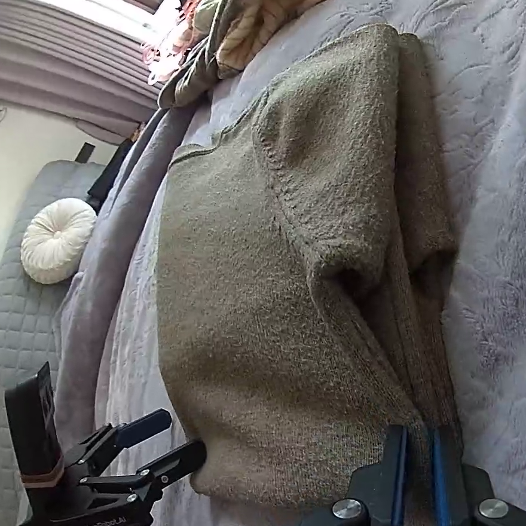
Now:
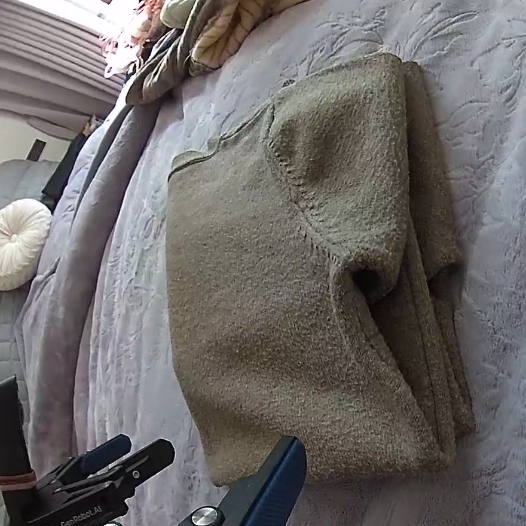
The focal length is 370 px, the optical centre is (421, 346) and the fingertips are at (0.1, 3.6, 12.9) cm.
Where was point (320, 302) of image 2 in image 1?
[294, 306]
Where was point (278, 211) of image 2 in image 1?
[257, 199]
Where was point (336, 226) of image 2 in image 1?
[308, 213]
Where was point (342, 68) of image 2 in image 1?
[335, 45]
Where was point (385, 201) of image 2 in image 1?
[365, 178]
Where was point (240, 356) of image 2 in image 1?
[215, 361]
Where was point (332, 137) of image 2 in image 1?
[315, 114]
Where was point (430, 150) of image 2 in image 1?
[422, 120]
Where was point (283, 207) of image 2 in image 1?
[261, 195]
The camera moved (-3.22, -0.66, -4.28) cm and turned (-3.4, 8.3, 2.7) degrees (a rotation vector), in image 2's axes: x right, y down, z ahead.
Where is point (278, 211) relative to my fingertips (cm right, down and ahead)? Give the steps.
In image 1: (257, 199)
Lens distortion: too large to triangulate
Depth ≈ 20.1 cm
Right of the camera ≈ -8.6 cm
Down from the camera ≈ -8.1 cm
Offset = (right, down, depth) - fingertips = (-8.6, -8.1, 20.1) - (0.1, 3.6, 12.9) = (-8.7, -11.7, 7.2) cm
Is that point where the fingertips would close? no
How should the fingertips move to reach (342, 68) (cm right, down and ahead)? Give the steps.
In image 1: (335, 45)
Lens distortion: too large to triangulate
Depth ≈ 19.5 cm
Right of the camera ≈ -5.4 cm
Down from the camera ≈ -18.9 cm
Offset = (right, down, depth) - fingertips = (-5.4, -18.9, 19.5) - (0.1, 3.6, 12.9) = (-5.5, -22.5, 6.6) cm
Is that point where the fingertips would close? no
